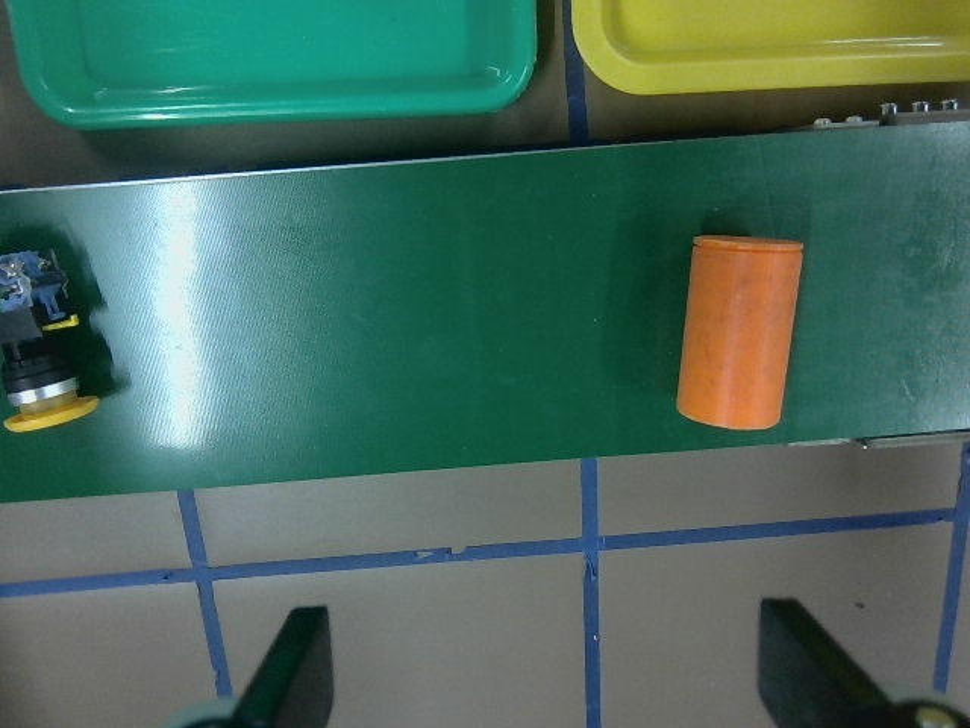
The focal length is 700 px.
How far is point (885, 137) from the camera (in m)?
0.318
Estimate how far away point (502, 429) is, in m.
0.348
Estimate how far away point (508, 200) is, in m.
0.320
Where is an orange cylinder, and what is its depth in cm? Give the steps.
Location: (743, 294)
Endpoints: (729, 428), (749, 238)
Size in the image = sqrt((749 - 729)^2 + (428 - 238)^2) = 191 px
True size: about 8.4 cm
Depth = focal length * true size / size in the image = 700 * 8.4 / 191 = 30.8 cm
